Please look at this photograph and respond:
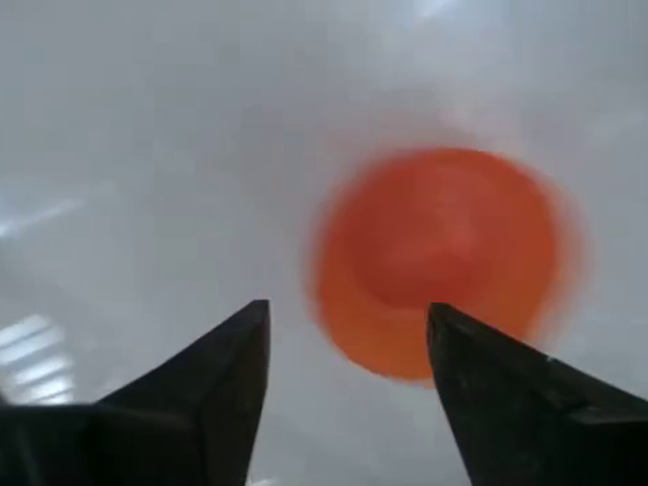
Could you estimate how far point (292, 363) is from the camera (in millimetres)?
288

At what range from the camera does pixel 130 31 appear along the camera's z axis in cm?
21.6

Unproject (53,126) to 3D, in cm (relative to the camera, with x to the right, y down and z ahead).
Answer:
(-14.9, -6.4, 23.3)

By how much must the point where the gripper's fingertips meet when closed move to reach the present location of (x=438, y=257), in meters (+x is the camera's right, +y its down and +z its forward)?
(0.053, -0.012, 0.121)

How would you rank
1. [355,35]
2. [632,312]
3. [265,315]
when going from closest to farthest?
[265,315]
[355,35]
[632,312]

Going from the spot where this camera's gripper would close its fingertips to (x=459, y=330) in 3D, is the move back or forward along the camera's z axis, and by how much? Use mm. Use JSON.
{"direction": "back", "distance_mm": 24}

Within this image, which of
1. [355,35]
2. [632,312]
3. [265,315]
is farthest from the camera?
[632,312]

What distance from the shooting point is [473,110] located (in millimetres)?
229

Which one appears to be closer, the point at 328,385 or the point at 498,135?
the point at 498,135

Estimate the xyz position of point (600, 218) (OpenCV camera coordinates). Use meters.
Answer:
(0.157, -0.014, 0.251)

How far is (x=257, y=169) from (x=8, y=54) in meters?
0.141

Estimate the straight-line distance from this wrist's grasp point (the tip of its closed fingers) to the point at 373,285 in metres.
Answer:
0.128

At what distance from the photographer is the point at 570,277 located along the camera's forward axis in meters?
0.264

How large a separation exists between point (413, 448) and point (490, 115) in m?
0.233

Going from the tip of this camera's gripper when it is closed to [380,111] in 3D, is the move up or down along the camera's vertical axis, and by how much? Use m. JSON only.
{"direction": "up", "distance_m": 0.088}

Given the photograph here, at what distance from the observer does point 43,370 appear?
292 mm

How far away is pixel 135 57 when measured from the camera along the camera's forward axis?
0.220 m

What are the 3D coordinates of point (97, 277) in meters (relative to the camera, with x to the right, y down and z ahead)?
(-0.141, 0.022, 0.266)

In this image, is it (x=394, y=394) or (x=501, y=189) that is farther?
(x=394, y=394)

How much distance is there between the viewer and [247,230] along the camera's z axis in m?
0.254

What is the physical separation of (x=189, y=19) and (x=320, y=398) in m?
0.243

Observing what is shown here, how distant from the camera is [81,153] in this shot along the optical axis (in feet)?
0.780

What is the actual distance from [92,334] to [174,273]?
7.6 centimetres

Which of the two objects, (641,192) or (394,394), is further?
(394,394)

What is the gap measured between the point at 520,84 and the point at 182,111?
17.6 cm

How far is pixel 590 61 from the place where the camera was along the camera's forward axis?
221 millimetres

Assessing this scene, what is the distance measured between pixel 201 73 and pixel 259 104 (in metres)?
0.033
